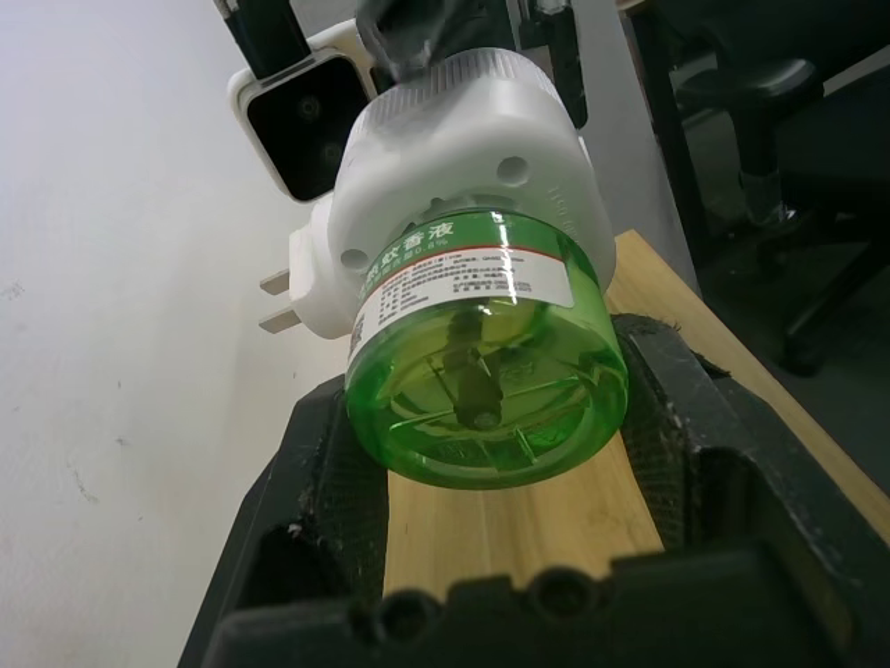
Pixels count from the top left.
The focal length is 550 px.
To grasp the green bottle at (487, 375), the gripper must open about 1.5 inches.
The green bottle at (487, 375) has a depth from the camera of 3.0 inches.
